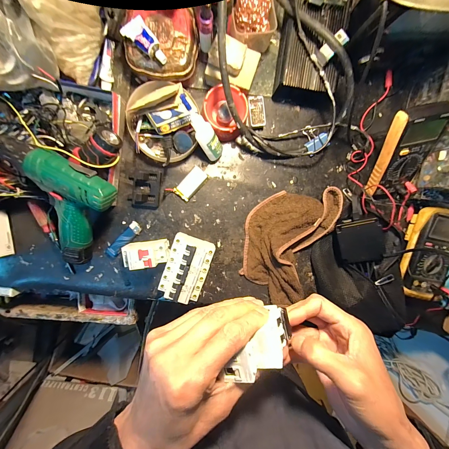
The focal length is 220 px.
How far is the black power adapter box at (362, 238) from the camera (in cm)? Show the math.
Edge pixels: (333, 241), (385, 241)
True size ≈ 9.7 cm
Apparent size = 385 - 333 = 52 px
Distance from the camera = focal length * true size / apparent size = 220 * 9.7 / 52 = 41.0 cm
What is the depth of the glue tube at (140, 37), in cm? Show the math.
Edge pixels: (130, 20), (163, 65)
True size ≈ 8.8 cm
Apparent size = sqrt((163 - 130)^2 + (65 - 20)^2) = 56 px
Distance from the camera = focal length * true size / apparent size = 220 * 8.8 / 56 = 34.6 cm
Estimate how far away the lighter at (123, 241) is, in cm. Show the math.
Edge pixels: (139, 224), (108, 256)
True size ≈ 8.5 cm
Apparent size = sqrt((139 - 108)^2 + (256 - 224)^2) = 45 px
Distance from the camera = focal length * true size / apparent size = 220 * 8.5 / 45 = 41.6 cm
